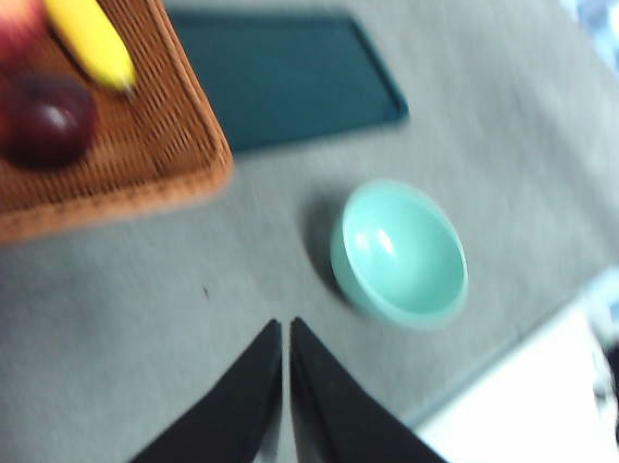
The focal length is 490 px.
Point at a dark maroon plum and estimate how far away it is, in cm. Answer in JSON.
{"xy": [41, 122], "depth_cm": 29.1}
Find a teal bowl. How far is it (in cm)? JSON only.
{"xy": [403, 252], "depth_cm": 45.4}
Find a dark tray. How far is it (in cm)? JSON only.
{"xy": [280, 73], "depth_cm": 49.7}
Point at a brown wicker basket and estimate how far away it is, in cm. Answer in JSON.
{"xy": [158, 159], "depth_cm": 37.8}
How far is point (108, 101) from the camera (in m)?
0.383
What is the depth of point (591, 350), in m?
0.527
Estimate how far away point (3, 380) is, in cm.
28.5
